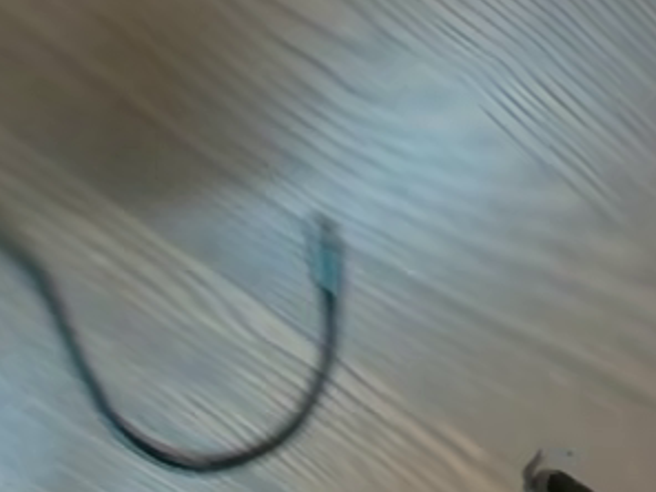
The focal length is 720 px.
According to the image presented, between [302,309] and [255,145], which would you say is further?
[302,309]

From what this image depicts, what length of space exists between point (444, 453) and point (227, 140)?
18.2cm

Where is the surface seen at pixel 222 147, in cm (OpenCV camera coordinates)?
(-4.5, -4.2, 30.1)

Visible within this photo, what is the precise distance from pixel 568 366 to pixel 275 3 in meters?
0.213

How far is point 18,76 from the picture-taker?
0.927ft

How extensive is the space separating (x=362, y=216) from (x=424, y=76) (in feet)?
0.210

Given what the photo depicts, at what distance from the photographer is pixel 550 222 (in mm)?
329

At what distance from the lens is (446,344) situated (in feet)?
1.109

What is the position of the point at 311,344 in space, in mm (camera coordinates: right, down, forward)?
(-8, 45, 329)

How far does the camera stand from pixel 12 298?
0.305 m

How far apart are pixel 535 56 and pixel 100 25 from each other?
0.589 feet

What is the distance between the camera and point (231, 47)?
291mm

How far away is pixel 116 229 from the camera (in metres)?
0.304

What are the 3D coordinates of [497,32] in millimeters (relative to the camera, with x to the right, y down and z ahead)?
(69, -88, 304)

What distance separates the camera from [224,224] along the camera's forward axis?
0.310m

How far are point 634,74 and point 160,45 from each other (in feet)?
0.656

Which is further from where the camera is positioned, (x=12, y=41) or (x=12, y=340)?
(x=12, y=340)

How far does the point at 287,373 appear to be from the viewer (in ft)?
1.087

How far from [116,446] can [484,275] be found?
0.614 feet

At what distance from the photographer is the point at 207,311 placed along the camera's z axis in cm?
31.9

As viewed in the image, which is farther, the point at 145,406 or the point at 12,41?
the point at 145,406
